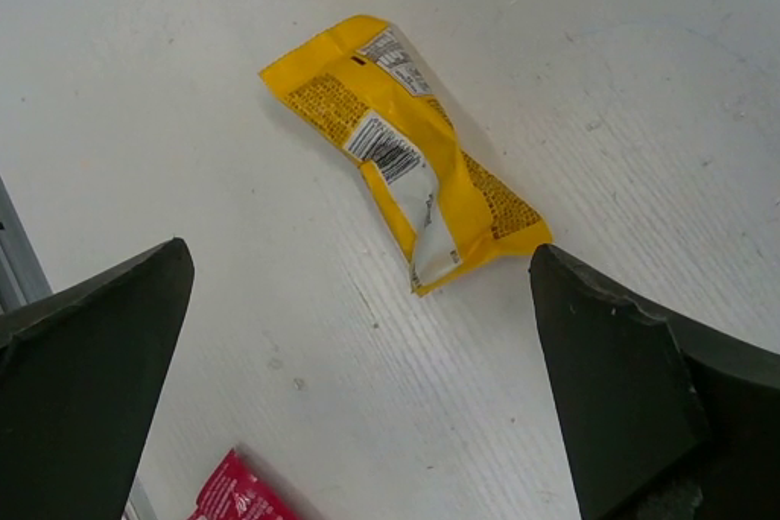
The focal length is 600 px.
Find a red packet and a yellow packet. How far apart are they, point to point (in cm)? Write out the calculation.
Red packet: pixel (240, 513), depth ≈ 27.9 cm
Yellow packet: pixel (351, 79), depth ≈ 25.6 cm
Difference across the image ≈ 20.7 cm
Depth difference = 27.9 - 25.6 = 2.3 cm
Total distance = √(difference across the image² + depth difference²) = √(20.7² + 2.3²) = 20.8 cm
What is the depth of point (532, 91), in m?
0.264
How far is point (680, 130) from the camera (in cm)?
24.6
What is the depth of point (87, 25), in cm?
33.4
